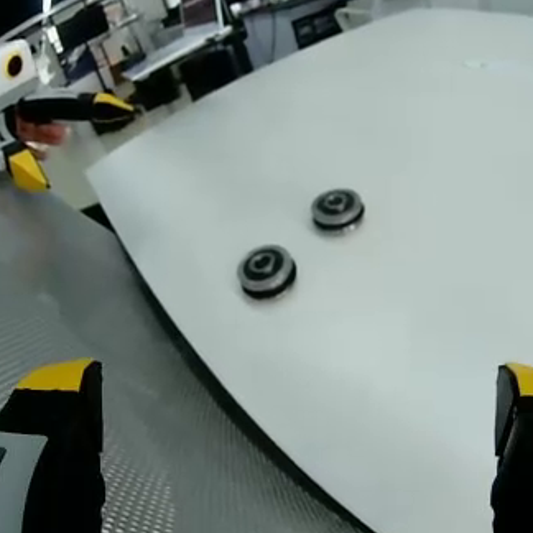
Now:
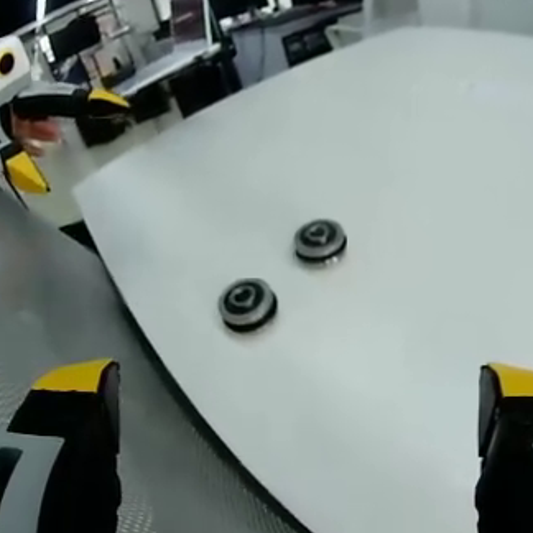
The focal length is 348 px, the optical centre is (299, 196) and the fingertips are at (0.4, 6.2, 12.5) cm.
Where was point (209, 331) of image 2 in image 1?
[228, 298]
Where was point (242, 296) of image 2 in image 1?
[262, 263]
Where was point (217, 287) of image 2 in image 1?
[236, 254]
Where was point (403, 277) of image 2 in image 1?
[421, 244]
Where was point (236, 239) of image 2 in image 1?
[250, 216]
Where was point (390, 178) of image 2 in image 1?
[405, 151]
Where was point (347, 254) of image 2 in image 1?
[365, 222]
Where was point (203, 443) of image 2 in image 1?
[226, 419]
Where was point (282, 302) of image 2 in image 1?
[301, 269]
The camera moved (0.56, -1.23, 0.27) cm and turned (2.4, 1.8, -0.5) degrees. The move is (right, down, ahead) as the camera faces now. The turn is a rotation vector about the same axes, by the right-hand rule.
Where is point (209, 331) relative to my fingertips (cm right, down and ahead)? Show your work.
In image 1: (228, 298)
Lens distortion: too large to triangulate
Depth by eye ≈ 24.7 cm
Right of the camera ≈ -6.9 cm
Down from the camera ≈ 10.4 cm
Offset = (right, down, depth) − fingertips = (-6.9, 10.4, 24.7) − (0.4, 6.2, 12.5) = (-7.3, 4.2, 12.2) cm
If I closed now, would that point be between the fingertips? no
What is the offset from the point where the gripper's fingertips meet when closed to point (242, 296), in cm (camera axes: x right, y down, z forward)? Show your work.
In image 1: (262, 263)
Lens distortion: too large to triangulate
Depth by eye ≈ 24.7 cm
Right of the camera ≈ -4.2 cm
Down from the camera ≈ 7.4 cm
Offset = (right, down, depth) − fingertips = (-4.2, 7.4, 24.7) − (0.4, 6.2, 12.5) = (-4.6, 1.2, 12.2) cm
If I closed now, would that point be between the fingertips? no
